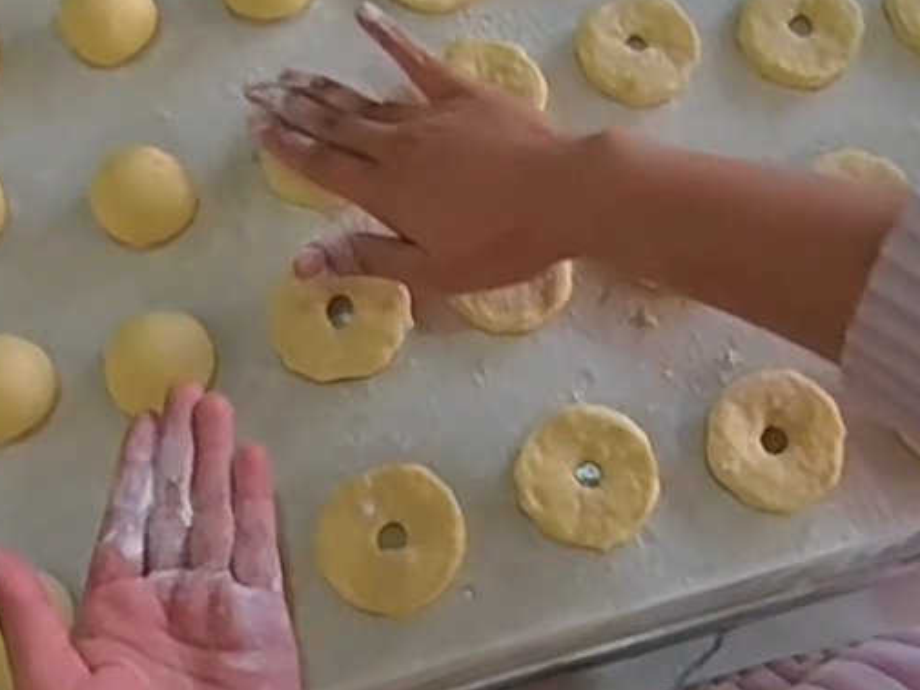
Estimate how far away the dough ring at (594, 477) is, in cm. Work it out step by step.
Opposite edges: (511, 477), (659, 477)
True size ≈ 6.3 cm
Apparent size = 659 − 511 = 148 px
Focal length ≈ 1070 px
Distance = focal length × true size / apparent size = 1070 × 6.3 / 148 = 45.5 cm
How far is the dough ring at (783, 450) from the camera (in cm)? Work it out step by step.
Opposite edges: (778, 368), (779, 515)
True size ≈ 6.3 cm
Apparent size = √((779 − 778)² + (515 − 368)²) = 147 px
Distance = focal length × true size / apparent size = 1070 × 6.3 / 147 = 45.9 cm
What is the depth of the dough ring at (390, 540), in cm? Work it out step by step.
Opposite edges: (392, 463), (391, 618)
True size ≈ 6.4 cm
Apparent size = √((392 − 391)² + (618 − 463)²) = 155 px
Distance = focal length × true size / apparent size = 1070 × 6.4 / 155 = 44.2 cm
